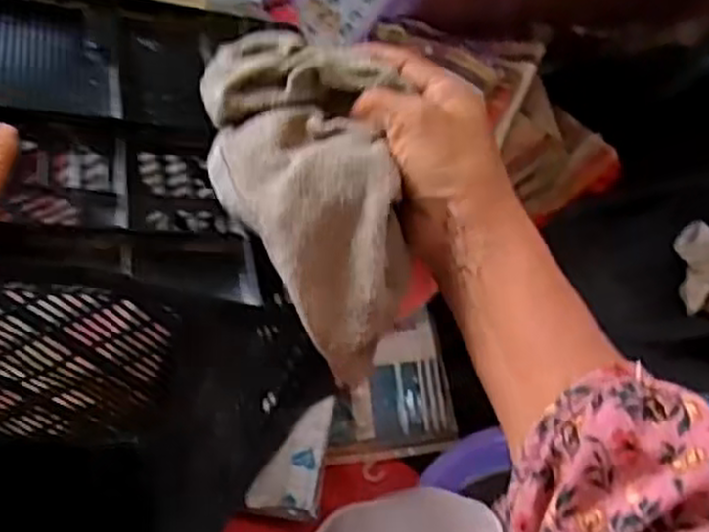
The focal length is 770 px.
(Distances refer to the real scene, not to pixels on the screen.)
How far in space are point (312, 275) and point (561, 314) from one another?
0.352 ft

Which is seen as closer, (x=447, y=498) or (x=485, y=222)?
(x=485, y=222)

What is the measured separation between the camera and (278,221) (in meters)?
0.338

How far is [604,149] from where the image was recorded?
35.20 inches

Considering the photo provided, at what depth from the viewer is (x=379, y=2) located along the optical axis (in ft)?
3.625

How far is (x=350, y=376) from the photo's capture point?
359 millimetres

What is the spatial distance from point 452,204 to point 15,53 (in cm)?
25.9

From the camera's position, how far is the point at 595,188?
86.9 centimetres

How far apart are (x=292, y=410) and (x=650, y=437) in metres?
0.600

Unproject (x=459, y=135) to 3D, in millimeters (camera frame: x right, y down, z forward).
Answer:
(48, -60, 360)

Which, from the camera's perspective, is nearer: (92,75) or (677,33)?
(92,75)

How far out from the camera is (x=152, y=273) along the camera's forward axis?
34.8 cm

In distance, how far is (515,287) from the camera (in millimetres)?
341

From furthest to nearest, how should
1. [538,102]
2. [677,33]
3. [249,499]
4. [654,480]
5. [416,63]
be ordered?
[677,33]
[538,102]
[249,499]
[416,63]
[654,480]

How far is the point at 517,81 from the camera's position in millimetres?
1036

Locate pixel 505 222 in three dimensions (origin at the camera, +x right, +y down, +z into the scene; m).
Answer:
(0.067, -0.019, 0.349)

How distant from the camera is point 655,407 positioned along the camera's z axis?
1.000ft

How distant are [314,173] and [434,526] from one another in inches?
8.15

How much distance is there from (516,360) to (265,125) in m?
0.156

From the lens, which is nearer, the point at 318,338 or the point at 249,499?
the point at 318,338

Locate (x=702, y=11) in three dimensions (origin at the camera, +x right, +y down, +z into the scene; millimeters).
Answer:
(516, -378, 1176)

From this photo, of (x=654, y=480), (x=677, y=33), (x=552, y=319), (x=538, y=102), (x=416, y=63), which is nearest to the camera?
(x=654, y=480)
